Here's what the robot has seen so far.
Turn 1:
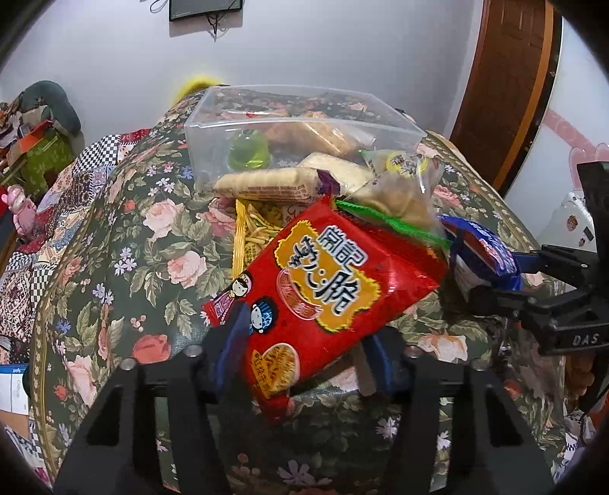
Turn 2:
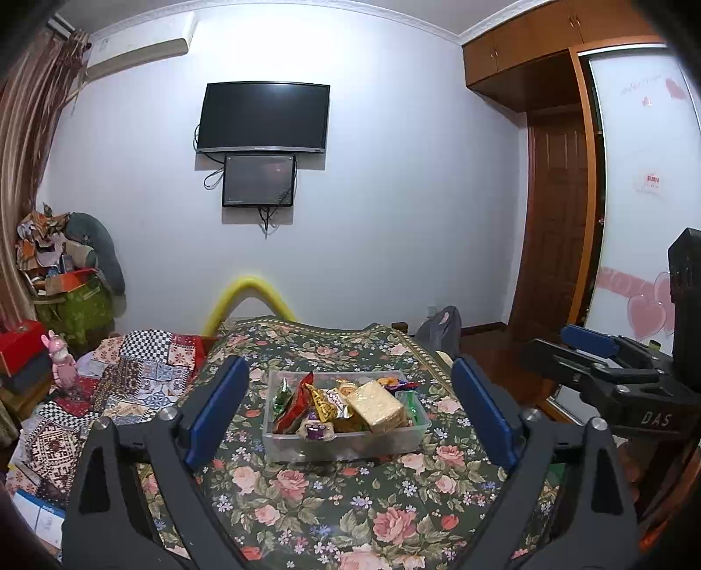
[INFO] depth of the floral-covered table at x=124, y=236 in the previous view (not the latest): 171 millimetres
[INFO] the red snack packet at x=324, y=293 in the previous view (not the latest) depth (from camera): 95 millimetres
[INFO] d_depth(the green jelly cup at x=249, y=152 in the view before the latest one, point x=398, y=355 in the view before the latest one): 130 millimetres
